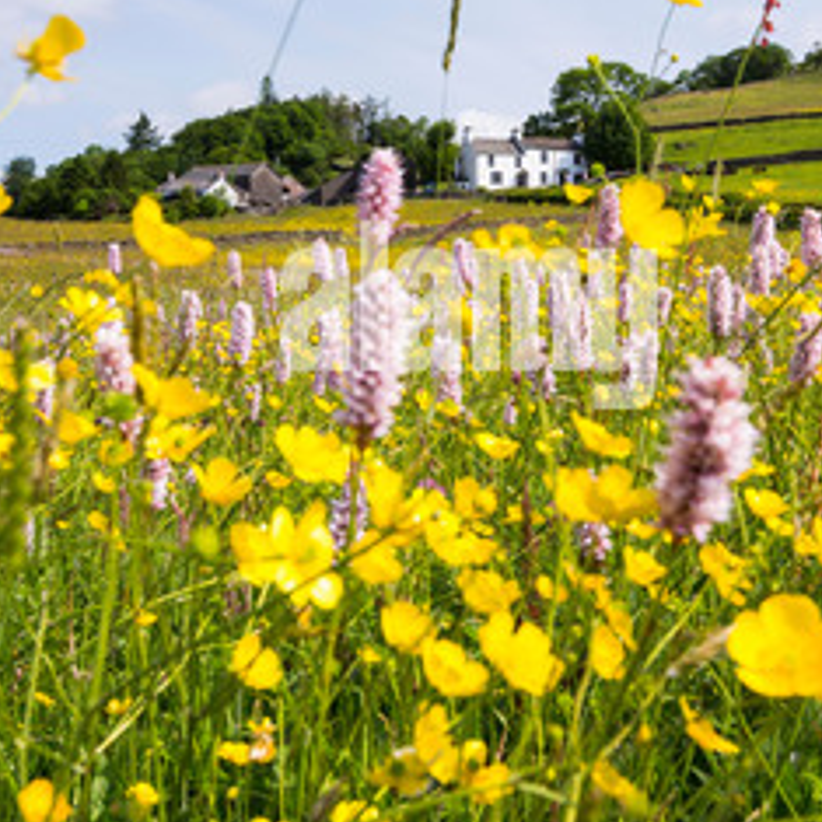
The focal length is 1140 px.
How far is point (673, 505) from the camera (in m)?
0.26
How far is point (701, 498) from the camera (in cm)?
26.4
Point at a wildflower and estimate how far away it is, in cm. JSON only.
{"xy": [704, 449], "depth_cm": 26.4}
